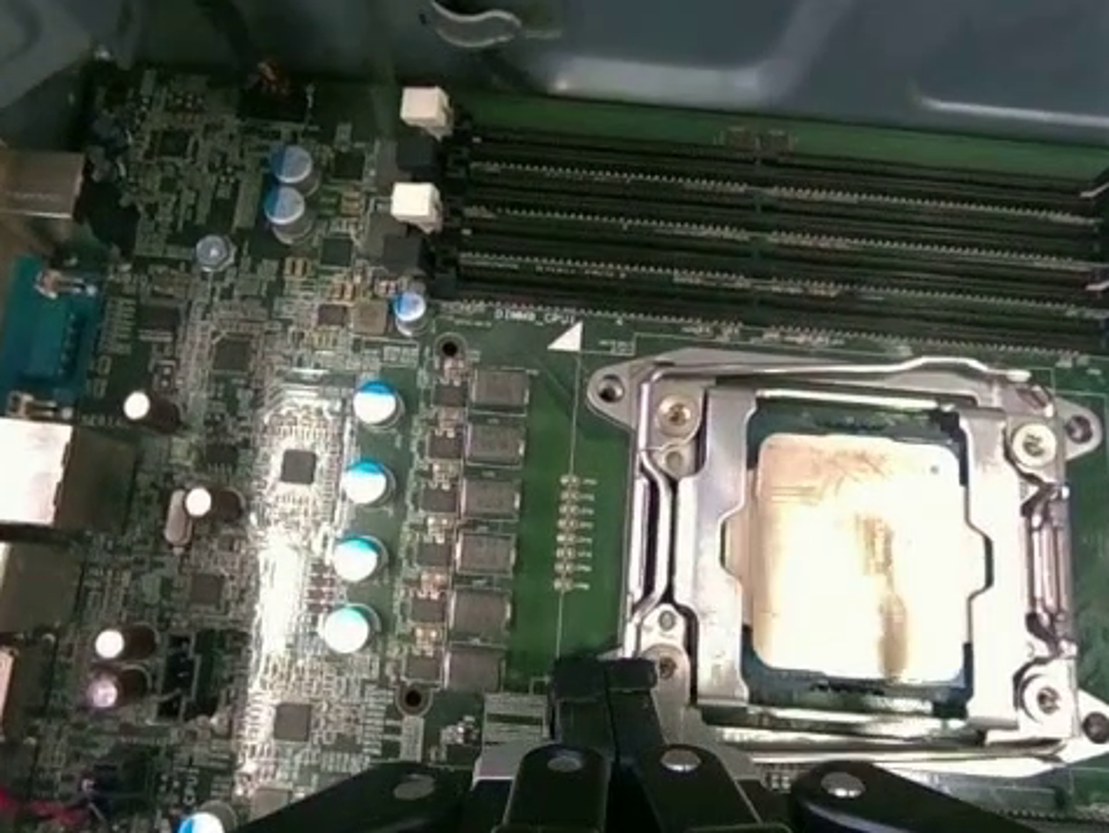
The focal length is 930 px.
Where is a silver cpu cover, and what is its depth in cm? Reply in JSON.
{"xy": [852, 579], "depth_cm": 16.9}
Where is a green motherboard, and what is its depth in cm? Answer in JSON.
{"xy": [263, 342], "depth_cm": 18.4}
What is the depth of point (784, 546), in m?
0.170
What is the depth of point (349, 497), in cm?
16.9
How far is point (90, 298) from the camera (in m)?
0.184
